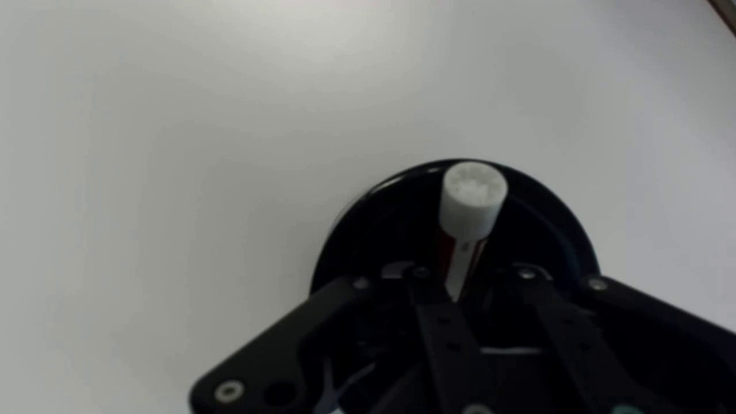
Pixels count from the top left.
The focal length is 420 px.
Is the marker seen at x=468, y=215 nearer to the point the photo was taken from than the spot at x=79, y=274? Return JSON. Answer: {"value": true}
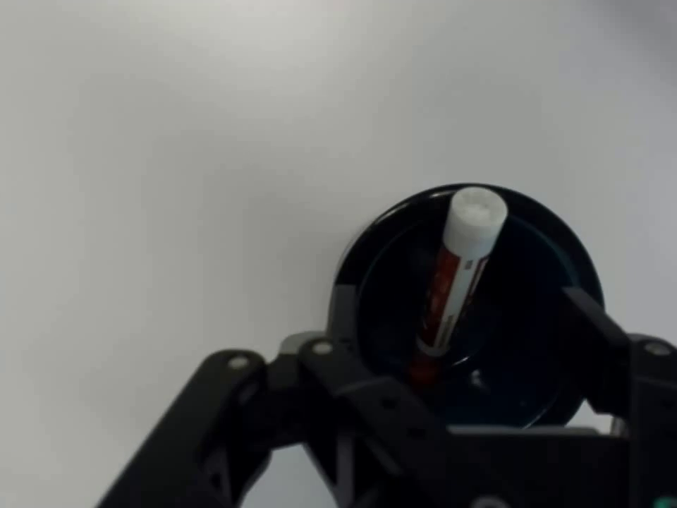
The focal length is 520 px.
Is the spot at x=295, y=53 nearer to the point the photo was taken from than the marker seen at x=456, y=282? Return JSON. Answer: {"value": false}
